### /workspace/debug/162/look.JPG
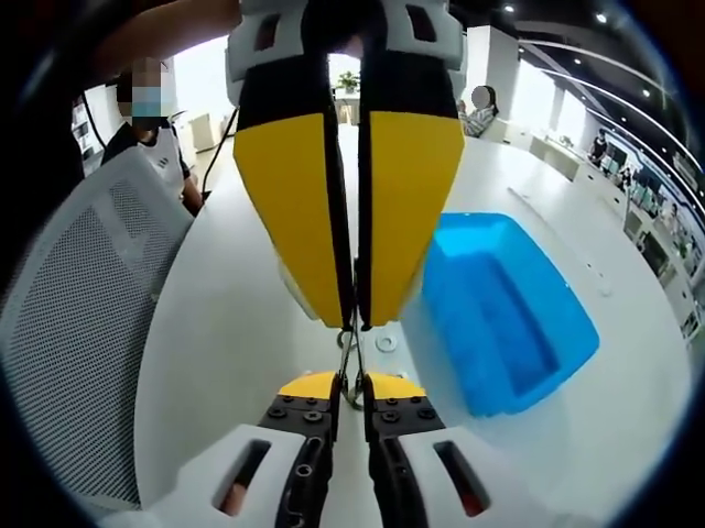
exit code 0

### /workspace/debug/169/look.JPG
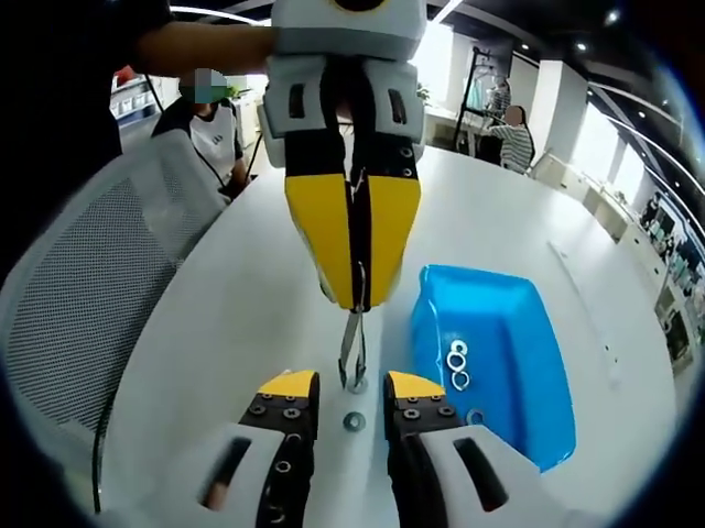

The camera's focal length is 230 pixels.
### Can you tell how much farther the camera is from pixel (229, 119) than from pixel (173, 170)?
about 16.7 inches

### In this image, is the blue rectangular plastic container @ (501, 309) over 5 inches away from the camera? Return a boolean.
true

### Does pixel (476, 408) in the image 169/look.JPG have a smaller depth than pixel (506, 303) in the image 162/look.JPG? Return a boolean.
true

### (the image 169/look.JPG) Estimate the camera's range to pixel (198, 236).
about 11.0 inches

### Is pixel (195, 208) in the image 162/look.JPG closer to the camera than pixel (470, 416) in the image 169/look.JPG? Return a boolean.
false

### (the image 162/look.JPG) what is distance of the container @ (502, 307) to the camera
about 7.3 inches

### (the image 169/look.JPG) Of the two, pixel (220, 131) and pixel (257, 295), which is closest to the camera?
pixel (257, 295)

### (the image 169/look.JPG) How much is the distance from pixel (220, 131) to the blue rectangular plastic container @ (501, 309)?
about 37.1 inches

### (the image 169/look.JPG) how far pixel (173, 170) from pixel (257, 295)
about 9.0 inches

